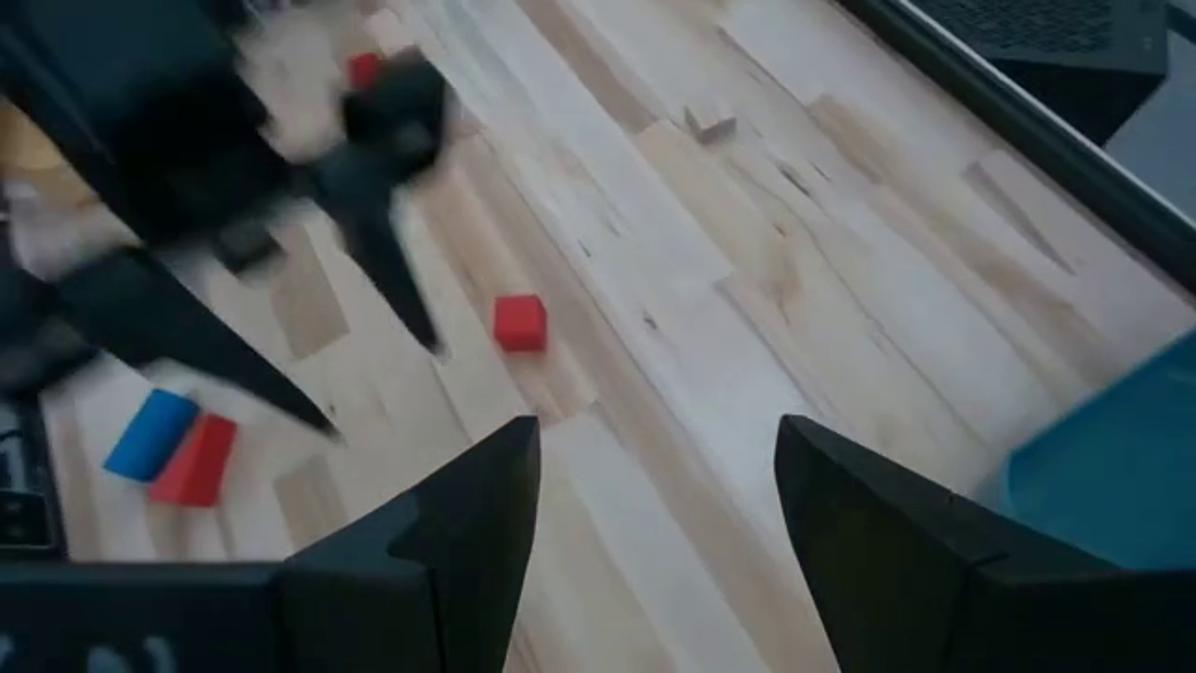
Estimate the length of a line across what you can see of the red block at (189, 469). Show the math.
True size ≈ 5.9 cm
Edges: (180, 504), (205, 413)
Size in pixels = √((205 − 180)² + (504 − 413)²) = 94 px
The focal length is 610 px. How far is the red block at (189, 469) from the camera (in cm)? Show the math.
Depth = focal length × true size ÷ size in pixels = 610 × 5.9 ÷ 94 = 38.3 cm
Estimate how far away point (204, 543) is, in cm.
40.3
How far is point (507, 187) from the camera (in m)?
0.490
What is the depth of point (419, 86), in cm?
23.7
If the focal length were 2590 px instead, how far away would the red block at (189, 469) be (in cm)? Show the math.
Depth = focal length × true size ÷ size in pixels = 2590 × 5.9 ÷ 94 = 162.6 cm
